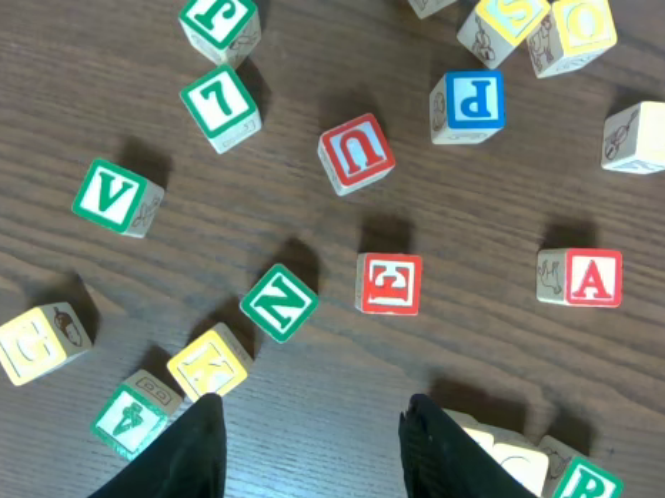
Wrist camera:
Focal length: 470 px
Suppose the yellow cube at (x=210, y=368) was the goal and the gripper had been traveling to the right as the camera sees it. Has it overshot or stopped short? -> overshot
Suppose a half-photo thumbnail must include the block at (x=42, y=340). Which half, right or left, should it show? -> left
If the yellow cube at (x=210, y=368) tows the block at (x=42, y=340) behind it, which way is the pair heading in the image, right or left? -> right
